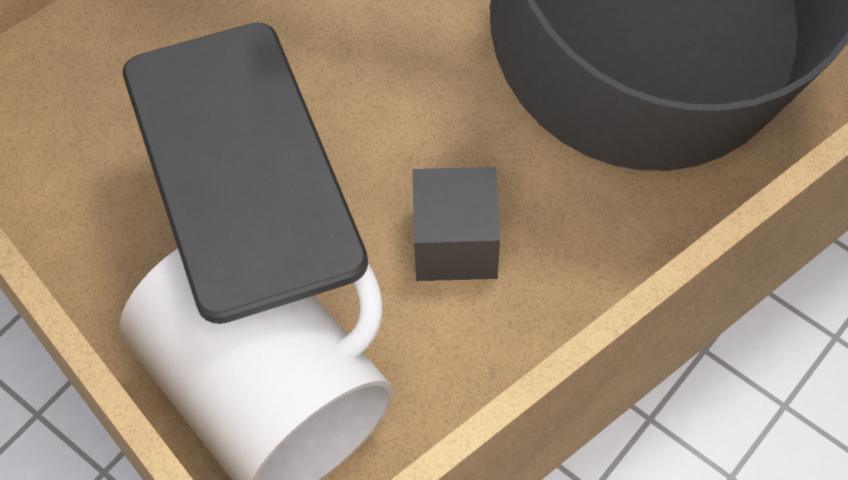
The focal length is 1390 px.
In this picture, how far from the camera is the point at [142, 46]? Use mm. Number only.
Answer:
778
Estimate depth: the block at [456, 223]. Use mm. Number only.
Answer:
674
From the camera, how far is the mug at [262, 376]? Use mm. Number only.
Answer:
595
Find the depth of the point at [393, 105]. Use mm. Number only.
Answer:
756
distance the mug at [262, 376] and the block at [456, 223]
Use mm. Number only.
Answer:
133
